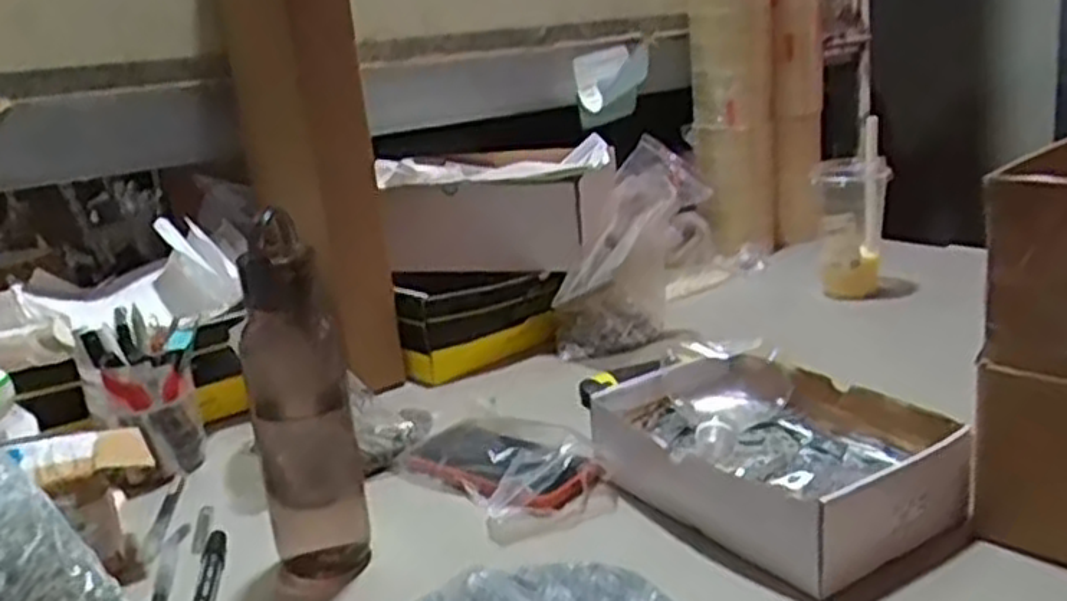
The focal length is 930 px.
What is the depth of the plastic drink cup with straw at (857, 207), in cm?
120.5
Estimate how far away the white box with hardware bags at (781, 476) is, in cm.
69.7
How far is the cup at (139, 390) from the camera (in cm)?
82.7
